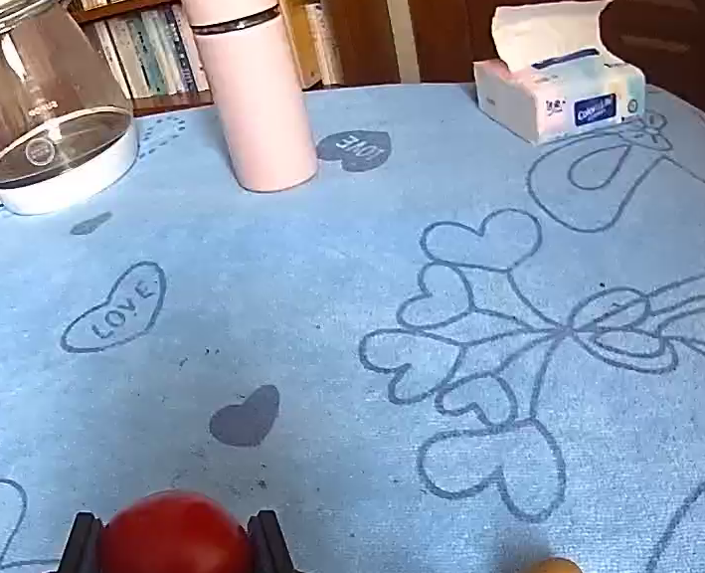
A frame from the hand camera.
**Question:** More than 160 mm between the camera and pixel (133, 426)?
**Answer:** yes

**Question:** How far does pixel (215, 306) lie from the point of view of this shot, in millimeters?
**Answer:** 336

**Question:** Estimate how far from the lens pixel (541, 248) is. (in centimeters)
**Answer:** 34.7

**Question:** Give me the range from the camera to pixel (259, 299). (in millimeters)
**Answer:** 337

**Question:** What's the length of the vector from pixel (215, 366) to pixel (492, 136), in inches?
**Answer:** 11.8

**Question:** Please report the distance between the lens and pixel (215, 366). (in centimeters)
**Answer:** 29.7

